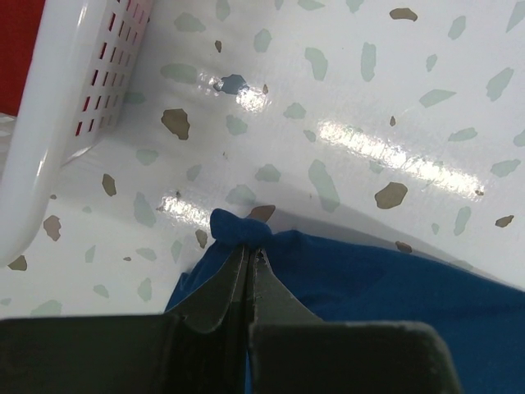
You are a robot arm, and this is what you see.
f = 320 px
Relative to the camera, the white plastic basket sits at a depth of 79 mm.
